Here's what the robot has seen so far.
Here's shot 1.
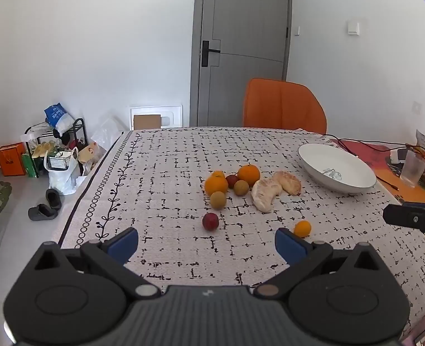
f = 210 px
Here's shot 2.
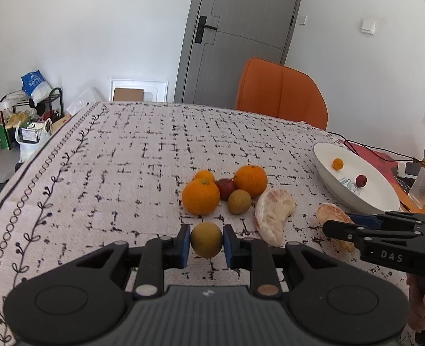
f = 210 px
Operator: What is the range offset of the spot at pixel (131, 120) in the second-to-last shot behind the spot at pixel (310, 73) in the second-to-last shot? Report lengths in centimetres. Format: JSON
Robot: {"answer_cm": 31.5}
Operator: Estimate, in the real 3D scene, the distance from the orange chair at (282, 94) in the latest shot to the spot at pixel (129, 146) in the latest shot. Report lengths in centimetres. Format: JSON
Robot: {"answer_cm": 75.3}
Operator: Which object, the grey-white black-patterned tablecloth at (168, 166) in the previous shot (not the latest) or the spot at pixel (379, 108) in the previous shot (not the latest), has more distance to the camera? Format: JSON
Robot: {"answer": "spot at pixel (379, 108) in the previous shot (not the latest)"}
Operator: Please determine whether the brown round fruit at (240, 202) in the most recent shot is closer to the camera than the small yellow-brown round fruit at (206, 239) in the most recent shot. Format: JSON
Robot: {"answer": false}
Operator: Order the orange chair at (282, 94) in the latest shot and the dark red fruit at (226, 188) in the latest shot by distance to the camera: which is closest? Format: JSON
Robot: {"answer": "dark red fruit"}
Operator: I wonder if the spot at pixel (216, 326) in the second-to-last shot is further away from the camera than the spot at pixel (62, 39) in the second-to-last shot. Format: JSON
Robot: {"answer": false}
